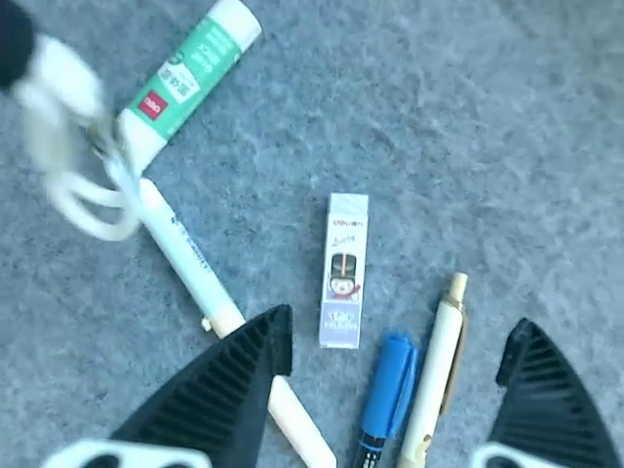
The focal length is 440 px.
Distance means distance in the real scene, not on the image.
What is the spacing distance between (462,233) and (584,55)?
96mm

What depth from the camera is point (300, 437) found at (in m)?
0.180

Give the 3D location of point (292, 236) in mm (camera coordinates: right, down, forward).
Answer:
(-14, 1, 188)

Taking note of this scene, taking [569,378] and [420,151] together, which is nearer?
[569,378]

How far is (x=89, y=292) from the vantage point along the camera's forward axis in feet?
0.604

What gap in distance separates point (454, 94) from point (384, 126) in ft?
0.111

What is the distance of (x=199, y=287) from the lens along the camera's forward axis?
0.176 metres

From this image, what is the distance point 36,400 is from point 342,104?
0.585 feet

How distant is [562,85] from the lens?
0.193m

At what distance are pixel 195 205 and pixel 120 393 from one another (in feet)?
0.276

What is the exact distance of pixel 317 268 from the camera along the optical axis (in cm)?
18.7

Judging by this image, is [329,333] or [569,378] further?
[329,333]

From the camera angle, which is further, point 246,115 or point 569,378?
point 246,115

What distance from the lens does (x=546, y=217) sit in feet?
0.626

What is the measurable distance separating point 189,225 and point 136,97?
55mm

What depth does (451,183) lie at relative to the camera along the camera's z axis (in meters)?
0.190

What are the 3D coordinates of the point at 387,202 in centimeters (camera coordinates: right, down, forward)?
(2.7, -1.4, 18.9)

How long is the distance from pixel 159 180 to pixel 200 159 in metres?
0.019

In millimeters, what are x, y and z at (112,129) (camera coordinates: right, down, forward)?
(-84, -42, 176)

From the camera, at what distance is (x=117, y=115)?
7.37 inches

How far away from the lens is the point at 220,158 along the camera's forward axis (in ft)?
0.618
